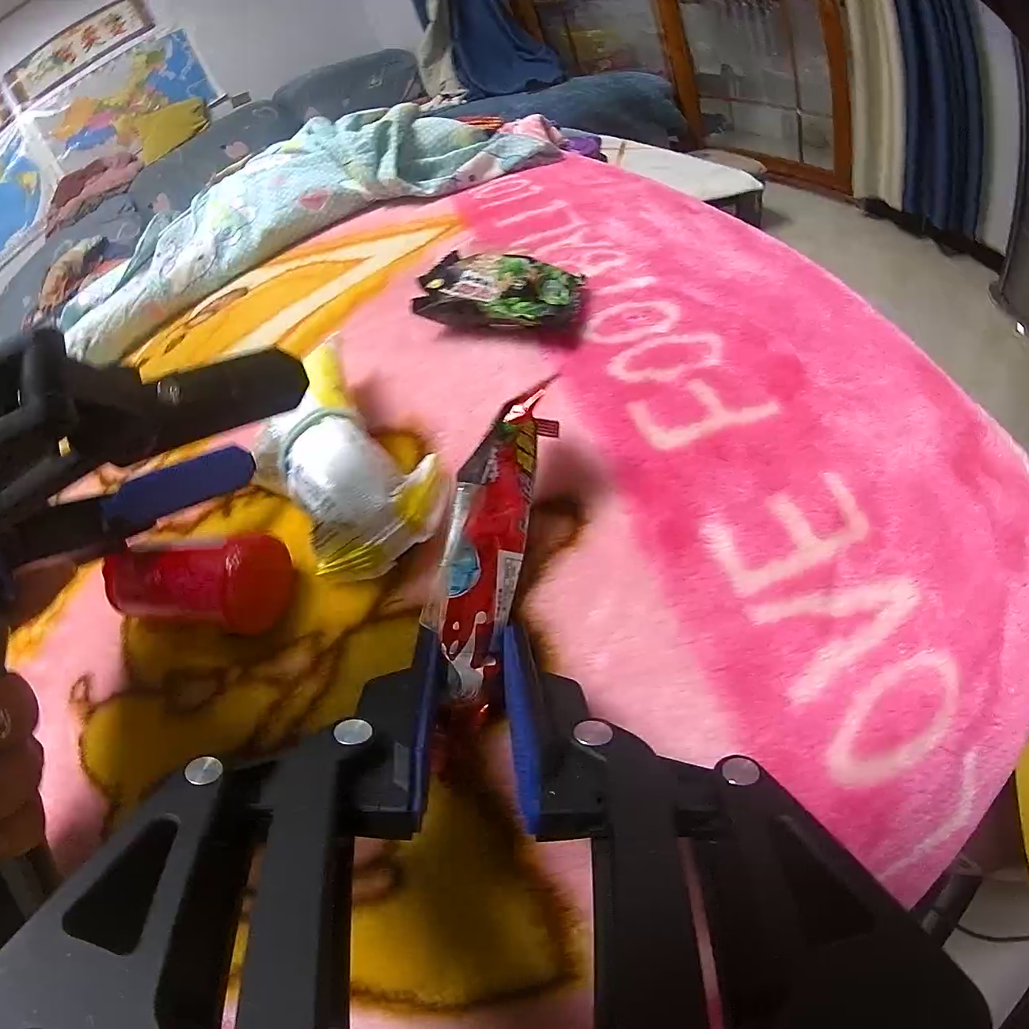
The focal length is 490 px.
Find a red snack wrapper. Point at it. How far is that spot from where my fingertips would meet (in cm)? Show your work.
Where the fingertips would meet: pixel (475, 654), depth ~ 12.9 cm
Red snack wrapper: pixel (468, 609), depth ~ 11.8 cm
Forward = object depth - fingertip depth = 11.8 - 12.9 = -1.1 cm
Right of the fingertips ~ -0.2 cm
Down from the fingertips ~ -1.5 cm
Straight-line distance = sqrt(forward**2 + right**2 + down**2) = sqrt((-1.1)**2 + (-0.2)**2 + (-1.5)**2) = 1.9 cm
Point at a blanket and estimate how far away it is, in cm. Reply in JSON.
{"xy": [794, 555], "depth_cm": 11.1}
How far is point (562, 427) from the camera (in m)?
0.163
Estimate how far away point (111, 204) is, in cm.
147.9
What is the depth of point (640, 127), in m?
1.375
